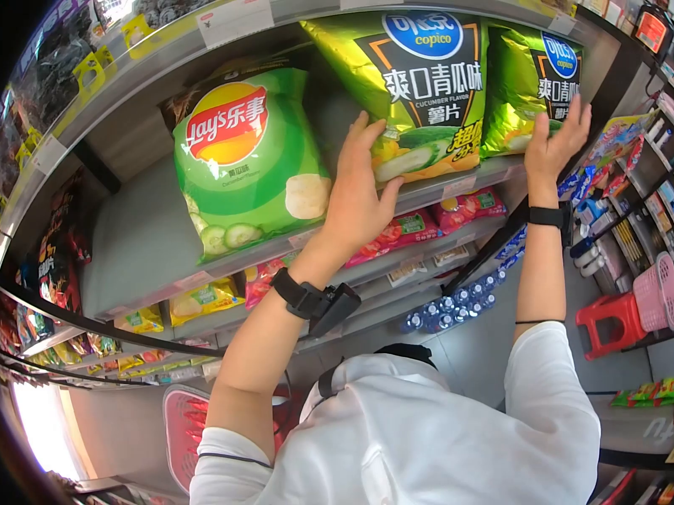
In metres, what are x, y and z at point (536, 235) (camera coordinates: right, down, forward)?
(0.265, -0.021, 0.272)

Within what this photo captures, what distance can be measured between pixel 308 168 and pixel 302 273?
0.108 meters

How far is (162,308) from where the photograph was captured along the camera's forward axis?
558 millimetres

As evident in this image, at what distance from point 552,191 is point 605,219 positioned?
175.8cm

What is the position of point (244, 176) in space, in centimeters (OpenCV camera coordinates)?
(-9.4, -7.4, 24.0)

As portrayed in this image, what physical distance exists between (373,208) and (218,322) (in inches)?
19.20

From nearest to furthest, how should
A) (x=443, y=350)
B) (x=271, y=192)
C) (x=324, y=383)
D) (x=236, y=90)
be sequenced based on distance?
1. (x=236, y=90)
2. (x=271, y=192)
3. (x=324, y=383)
4. (x=443, y=350)

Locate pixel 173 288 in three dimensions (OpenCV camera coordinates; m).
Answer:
(-0.232, 0.051, 0.310)

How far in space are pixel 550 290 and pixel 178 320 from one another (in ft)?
2.317

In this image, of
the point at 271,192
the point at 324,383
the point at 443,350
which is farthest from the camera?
the point at 443,350

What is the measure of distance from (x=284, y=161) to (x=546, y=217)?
13.37 inches

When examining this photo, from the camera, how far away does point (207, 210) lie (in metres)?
0.263

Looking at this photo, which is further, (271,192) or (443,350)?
(443,350)

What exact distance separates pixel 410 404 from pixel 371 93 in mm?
312

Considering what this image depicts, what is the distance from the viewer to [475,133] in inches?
9.24

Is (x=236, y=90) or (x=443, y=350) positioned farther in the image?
(x=443, y=350)

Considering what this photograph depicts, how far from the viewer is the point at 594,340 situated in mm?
899

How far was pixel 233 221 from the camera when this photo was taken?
0.860 ft

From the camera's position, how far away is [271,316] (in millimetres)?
254

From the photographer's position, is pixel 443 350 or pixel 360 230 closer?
pixel 360 230

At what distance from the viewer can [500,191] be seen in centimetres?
53.8

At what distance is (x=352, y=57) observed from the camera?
0.177 metres

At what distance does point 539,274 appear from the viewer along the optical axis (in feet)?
0.856
